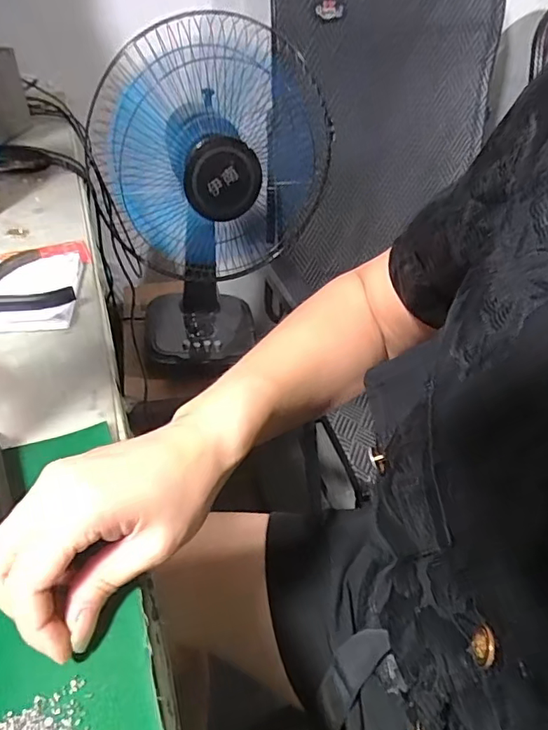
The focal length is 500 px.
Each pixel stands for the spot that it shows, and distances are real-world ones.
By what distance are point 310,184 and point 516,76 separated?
87.1 cm

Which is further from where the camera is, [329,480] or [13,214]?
[329,480]

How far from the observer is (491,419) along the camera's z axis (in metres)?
0.20

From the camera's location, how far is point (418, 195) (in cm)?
120.5

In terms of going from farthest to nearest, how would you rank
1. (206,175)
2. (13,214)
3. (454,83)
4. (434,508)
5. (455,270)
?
(454,83)
(206,175)
(13,214)
(455,270)
(434,508)

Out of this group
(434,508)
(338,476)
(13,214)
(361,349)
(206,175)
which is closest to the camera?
(434,508)

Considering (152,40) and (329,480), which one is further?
(329,480)

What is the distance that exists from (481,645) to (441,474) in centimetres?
6.5

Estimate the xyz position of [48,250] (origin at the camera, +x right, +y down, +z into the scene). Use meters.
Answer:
(-0.229, -0.113, 0.516)

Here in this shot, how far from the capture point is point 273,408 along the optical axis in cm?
30.6

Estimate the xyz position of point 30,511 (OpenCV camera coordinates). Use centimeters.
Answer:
(-11.0, 6.7, 21.7)

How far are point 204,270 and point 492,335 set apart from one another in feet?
1.96

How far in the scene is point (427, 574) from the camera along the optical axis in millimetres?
202

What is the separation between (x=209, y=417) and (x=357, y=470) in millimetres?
582

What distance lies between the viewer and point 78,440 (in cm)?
33.0

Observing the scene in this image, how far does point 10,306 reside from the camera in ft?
1.40

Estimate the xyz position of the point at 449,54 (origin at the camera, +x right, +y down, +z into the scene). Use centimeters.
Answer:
(35.0, -61.7, 110.9)

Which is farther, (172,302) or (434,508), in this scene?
(172,302)

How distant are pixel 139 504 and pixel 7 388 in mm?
202

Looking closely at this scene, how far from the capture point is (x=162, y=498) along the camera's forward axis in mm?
229

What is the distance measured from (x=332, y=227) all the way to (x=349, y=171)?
0.372 ft

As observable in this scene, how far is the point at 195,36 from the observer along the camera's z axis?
670 mm

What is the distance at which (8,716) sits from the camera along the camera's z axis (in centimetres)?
19.8
